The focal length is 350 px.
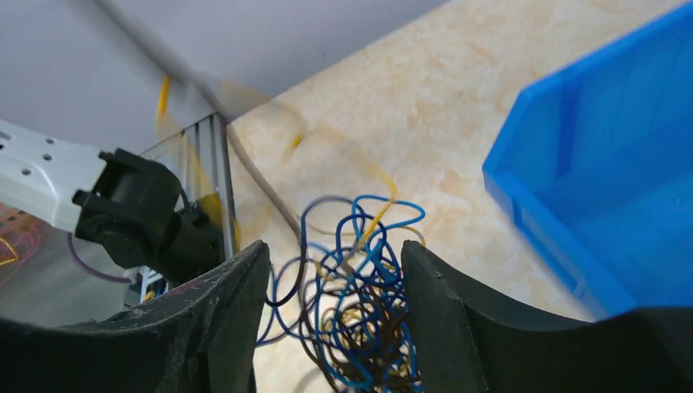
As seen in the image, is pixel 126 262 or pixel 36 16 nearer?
pixel 126 262

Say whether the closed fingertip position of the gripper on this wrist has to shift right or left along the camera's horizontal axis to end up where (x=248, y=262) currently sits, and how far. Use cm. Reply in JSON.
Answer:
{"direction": "left", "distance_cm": 2.8}

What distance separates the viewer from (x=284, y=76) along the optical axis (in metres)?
0.61

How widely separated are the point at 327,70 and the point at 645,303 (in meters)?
0.49

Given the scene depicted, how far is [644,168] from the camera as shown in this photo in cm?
28.7

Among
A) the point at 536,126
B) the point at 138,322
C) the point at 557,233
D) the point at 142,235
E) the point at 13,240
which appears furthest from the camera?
the point at 13,240

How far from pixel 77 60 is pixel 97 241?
0.36 m

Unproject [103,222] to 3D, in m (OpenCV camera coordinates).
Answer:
(-0.206, 0.020, 0.296)

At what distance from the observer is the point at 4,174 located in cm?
26.8

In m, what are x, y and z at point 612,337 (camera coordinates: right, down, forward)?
(0.030, 0.016, 0.039)

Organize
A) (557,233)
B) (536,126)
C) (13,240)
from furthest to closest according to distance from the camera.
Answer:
(13,240)
(536,126)
(557,233)

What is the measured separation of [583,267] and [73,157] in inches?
15.62

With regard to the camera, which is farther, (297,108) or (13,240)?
(13,240)

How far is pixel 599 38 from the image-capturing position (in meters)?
0.39

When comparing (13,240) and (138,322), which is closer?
(138,322)

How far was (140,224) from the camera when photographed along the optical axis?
1.006 feet

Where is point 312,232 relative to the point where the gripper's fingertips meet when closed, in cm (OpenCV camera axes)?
(-3.3, 1.6, 23.6)

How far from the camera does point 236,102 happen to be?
2.047ft

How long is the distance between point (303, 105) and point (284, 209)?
0.635 ft

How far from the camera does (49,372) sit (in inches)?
1.63

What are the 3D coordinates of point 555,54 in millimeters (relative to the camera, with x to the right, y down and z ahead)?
(241, -167, 405)

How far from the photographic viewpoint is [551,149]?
0.909 ft

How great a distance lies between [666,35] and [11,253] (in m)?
0.86

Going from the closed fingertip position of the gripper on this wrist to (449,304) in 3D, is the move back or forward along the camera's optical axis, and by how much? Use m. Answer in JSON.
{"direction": "back", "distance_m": 0.063}

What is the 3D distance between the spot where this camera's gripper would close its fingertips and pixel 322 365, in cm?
18.7

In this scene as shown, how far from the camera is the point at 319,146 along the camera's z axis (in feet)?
1.53

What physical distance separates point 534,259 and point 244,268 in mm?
252
